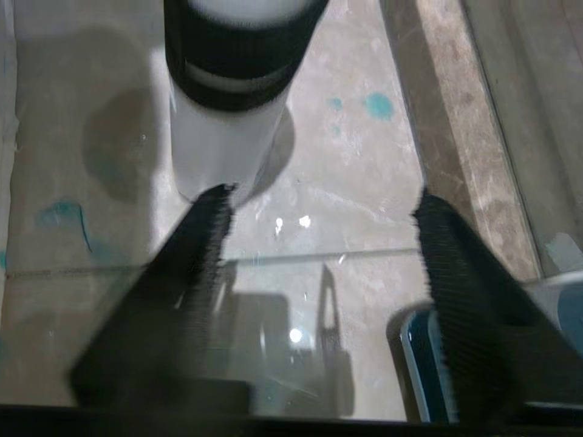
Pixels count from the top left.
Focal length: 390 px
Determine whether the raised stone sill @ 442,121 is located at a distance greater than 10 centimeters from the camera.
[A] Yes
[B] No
A
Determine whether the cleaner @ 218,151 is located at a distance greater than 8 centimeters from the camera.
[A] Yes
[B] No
A
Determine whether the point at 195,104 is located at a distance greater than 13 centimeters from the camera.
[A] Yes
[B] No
A
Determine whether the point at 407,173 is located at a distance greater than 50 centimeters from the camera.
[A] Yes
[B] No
B
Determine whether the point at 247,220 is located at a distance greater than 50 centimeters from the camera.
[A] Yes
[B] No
B
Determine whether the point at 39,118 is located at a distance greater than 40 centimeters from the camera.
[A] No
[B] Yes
A
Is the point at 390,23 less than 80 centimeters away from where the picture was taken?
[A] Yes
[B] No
A
